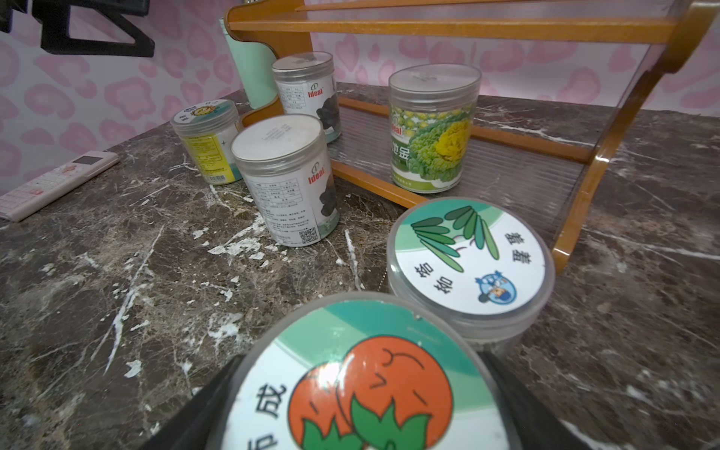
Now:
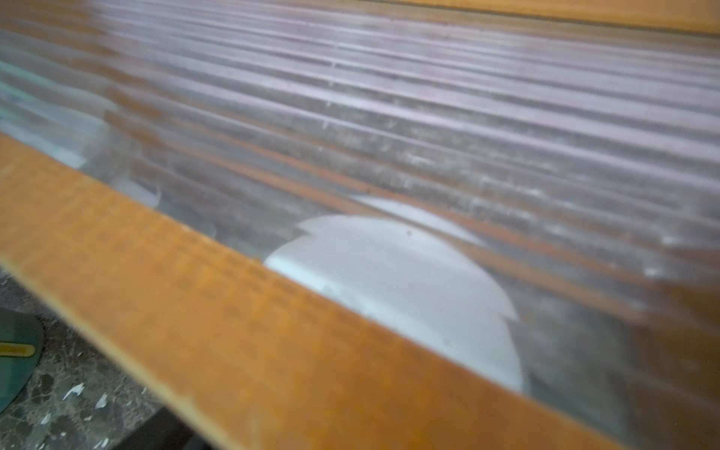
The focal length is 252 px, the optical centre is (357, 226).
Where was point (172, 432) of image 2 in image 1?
on the gripper
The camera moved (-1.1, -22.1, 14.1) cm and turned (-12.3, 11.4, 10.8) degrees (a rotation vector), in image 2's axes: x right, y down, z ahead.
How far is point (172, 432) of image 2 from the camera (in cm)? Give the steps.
Match in image 1: it moves with the camera, so can't triangulate
Depth by eye ≈ 6.6 cm
